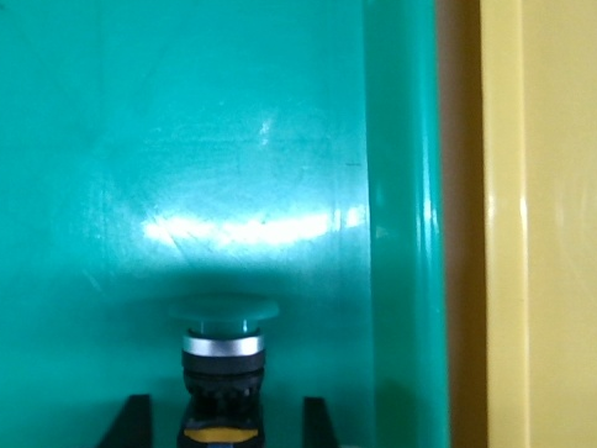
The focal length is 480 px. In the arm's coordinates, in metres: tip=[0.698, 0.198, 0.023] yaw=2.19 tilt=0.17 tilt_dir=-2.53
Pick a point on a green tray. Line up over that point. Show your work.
Green tray: at (107, 136)
Spot straight below the gripper: (229, 424)
Error right in the image ≈ -0.048 m
Error up in the image ≈ 0.107 m
Image right, in the arm's axes = (cos(yaw), sin(yaw)) = (cos(2.19), sin(2.19)) = (-0.580, 0.814)
Image up, in the arm's axes = (-sin(yaw), cos(yaw)) = (-0.814, -0.580)
Move = error right * image right + error up * image up = -0.048 * (-0.580, 0.814) + 0.107 * (-0.814, -0.580) = (-0.059, -0.101) m
Target = tip + move = (0.698, 0.198) + (-0.059, -0.101) = (0.639, 0.097) m
Distance to move = sqrt((-0.059)^2 + (-0.101)^2) = 0.117 m
Lined up before the move (within 0.02 m)? 0.117 >= 0.02, so no
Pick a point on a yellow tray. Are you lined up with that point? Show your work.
Yellow tray: at (566, 16)
Spot straight below the gripper: (229, 424)
Error right in the image ≈ 0.138 m
Error up in the image ≈ 0.152 m
Image right, in the arm's axes = (cos(yaw), sin(yaw)) = (cos(2.19), sin(2.19)) = (-0.580, 0.814)
Image up, in the arm's axes = (-sin(yaw), cos(yaw)) = (-0.814, -0.580)
Move = error right * image right + error up * image up = 0.138 * (-0.580, 0.814) + 0.152 * (-0.814, -0.580) = (-0.204, 0.024) m
Target = tip + move = (0.698, 0.198) + (-0.204, 0.024) = (0.494, 0.222) m
Distance to move = sqrt((-0.204)^2 + 0.024^2) = 0.205 m
Lined up (within 0.02 m)? 0.205 >= 0.02, so no
